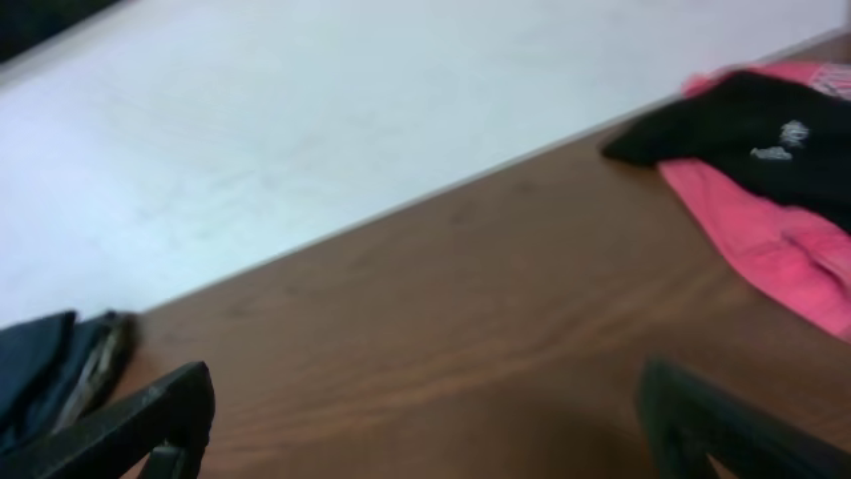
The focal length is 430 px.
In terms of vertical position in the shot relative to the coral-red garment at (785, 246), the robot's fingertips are further down.
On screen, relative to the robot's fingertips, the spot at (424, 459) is lower.
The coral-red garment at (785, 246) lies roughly 34.4 cm from the fingertips.
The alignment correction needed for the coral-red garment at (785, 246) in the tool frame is 26.4 cm right and 6.4 cm down.
